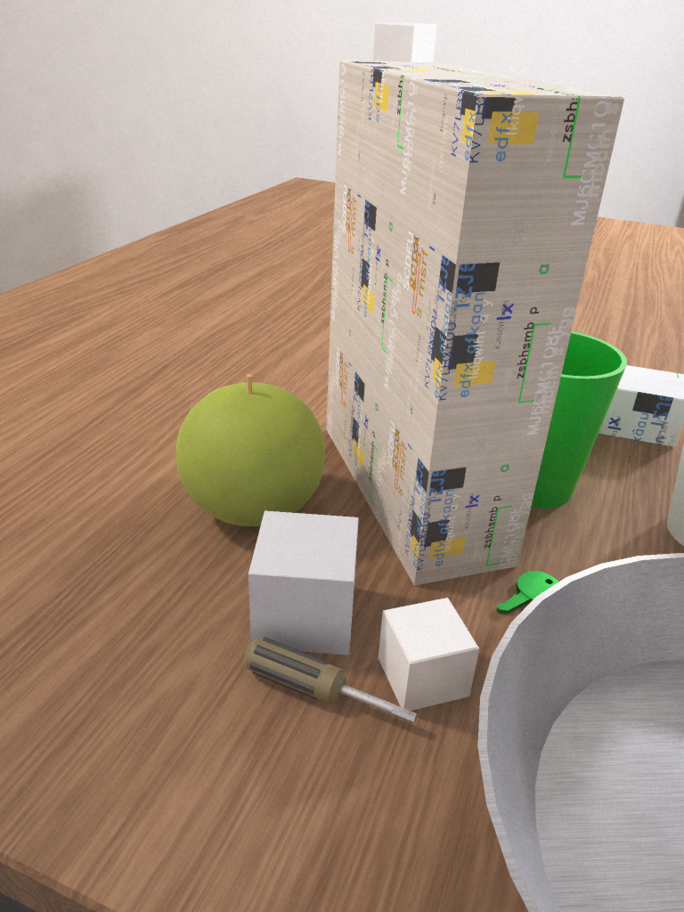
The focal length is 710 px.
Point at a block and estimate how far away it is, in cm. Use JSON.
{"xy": [427, 654], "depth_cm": 29.0}
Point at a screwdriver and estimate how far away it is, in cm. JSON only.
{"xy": [309, 675], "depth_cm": 30.0}
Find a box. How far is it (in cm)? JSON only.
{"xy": [456, 296], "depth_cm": 28.6}
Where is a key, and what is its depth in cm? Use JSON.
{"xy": [527, 590], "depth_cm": 36.5}
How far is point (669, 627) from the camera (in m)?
0.328
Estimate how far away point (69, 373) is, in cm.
56.0
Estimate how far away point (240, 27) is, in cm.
231.8
